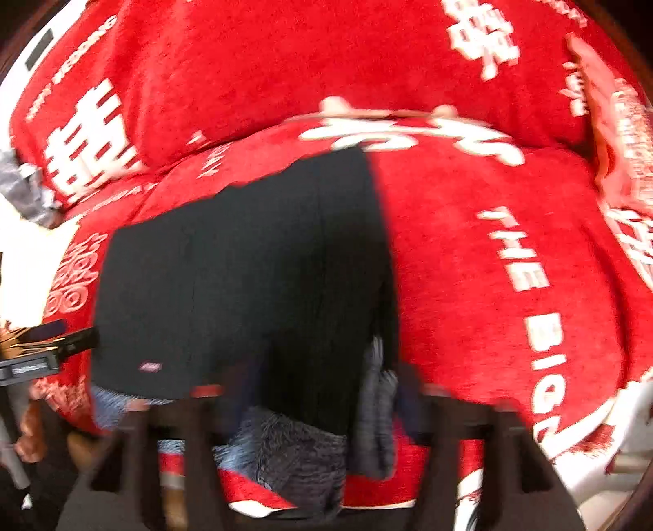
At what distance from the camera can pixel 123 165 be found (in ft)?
1.366

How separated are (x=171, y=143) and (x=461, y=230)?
1.726 feet

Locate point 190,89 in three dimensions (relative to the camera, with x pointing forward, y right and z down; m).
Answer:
(0.295, -0.223, -0.325)

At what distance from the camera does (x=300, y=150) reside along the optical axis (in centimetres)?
33.3

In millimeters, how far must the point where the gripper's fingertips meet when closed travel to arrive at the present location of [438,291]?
115

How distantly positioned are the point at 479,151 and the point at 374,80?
7.71 inches

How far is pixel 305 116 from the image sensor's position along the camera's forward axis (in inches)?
14.37

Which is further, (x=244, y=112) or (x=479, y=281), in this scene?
(x=244, y=112)

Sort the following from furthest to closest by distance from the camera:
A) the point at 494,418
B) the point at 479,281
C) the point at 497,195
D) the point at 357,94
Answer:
1. the point at 357,94
2. the point at 497,195
3. the point at 479,281
4. the point at 494,418

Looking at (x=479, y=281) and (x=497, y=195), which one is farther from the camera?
(x=497, y=195)

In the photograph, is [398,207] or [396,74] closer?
[398,207]

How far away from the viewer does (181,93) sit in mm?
300

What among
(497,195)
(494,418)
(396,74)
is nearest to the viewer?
(494,418)

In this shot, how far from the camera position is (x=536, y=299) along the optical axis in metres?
0.170

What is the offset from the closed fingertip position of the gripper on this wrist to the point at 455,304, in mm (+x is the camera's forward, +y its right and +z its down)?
(52, 107, -16)

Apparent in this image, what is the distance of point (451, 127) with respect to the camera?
0.337m

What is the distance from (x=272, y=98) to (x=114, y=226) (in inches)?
15.19

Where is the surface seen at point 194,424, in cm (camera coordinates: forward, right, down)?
(6.4, -4.1, 4.7)

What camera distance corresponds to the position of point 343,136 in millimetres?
343

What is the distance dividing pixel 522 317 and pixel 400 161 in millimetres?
233

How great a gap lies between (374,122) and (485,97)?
0.714 ft

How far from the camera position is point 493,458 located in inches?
1.93

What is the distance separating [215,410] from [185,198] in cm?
34.2

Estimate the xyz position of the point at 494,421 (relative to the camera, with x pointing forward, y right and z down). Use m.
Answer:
(0.060, 0.059, 0.049)

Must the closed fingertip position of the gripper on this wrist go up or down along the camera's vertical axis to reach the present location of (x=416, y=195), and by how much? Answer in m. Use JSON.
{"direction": "up", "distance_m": 0.127}

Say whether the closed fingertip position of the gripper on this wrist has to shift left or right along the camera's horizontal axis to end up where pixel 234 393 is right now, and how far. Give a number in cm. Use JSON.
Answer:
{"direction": "left", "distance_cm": 3.4}

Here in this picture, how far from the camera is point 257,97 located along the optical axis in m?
0.323
